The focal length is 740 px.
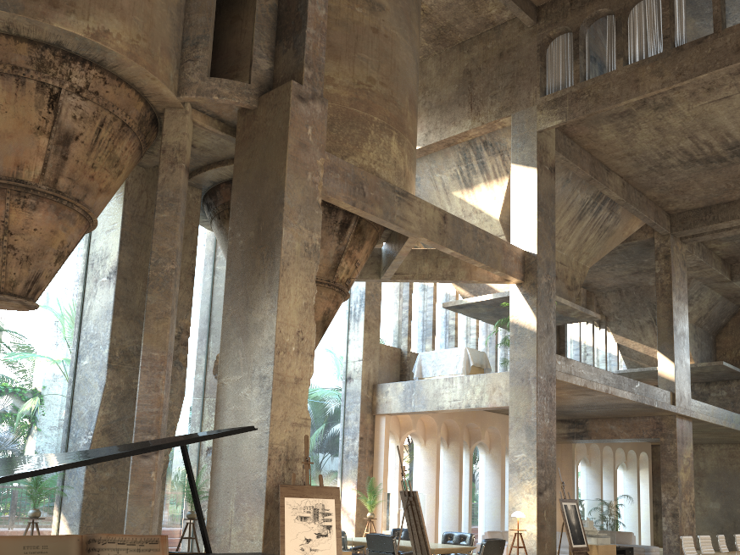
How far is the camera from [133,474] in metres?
8.71

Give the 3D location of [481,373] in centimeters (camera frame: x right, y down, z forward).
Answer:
(255, 218, 1684)

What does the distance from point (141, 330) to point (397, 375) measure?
820 centimetres

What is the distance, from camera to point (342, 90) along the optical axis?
12.0 meters

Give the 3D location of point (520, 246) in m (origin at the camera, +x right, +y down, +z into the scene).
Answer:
(2.98, -0.61, 14.96)

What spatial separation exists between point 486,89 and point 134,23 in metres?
9.15

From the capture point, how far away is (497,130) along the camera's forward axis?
16.6 m

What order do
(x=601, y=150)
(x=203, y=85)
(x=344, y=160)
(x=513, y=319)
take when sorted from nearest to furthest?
(x=203, y=85) < (x=344, y=160) < (x=513, y=319) < (x=601, y=150)

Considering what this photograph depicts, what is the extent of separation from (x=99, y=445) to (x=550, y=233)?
9.40 meters

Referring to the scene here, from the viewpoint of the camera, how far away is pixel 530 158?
15332mm

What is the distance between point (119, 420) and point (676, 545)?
14405 mm

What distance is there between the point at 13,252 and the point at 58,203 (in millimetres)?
797

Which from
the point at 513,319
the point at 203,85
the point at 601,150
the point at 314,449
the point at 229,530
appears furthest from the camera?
the point at 314,449

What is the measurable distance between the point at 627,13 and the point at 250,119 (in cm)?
860

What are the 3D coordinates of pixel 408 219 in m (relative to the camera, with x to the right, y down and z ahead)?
(0.63, -0.92, 12.27)

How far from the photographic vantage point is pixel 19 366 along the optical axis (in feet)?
159

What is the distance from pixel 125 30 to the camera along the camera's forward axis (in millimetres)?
9052

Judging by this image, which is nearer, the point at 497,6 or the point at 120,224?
the point at 120,224

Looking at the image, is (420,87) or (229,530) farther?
(420,87)

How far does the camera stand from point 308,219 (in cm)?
934

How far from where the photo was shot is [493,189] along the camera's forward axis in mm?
17194

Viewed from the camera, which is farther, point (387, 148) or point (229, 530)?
point (387, 148)

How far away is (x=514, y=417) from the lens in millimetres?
14054
